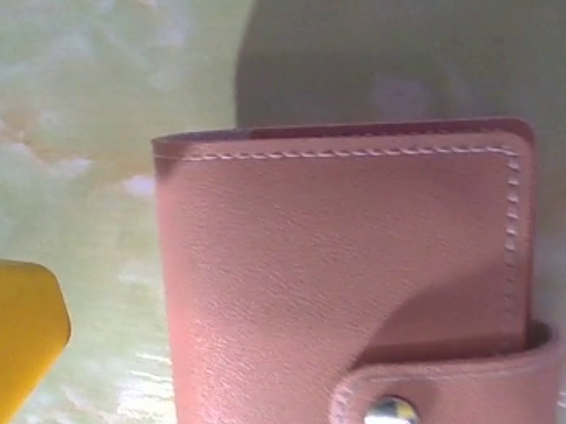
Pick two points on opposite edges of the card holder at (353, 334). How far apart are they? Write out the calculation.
True size: about 7.6 cm
Opposite edges: (177, 391), (558, 354)
Apparent size = sqrt((558 - 177)^2 + (391 - 354)^2) = 383 px
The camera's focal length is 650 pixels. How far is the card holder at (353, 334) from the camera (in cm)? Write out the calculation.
Depth = focal length * true size / apparent size = 650 * 7.6 / 383 = 12.9 cm
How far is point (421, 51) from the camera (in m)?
0.13
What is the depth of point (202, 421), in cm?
13.1
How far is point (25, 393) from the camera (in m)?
0.10
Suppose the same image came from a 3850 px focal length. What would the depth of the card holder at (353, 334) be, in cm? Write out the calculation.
Depth = focal length * true size / apparent size = 3850 * 7.6 / 383 = 76.4 cm
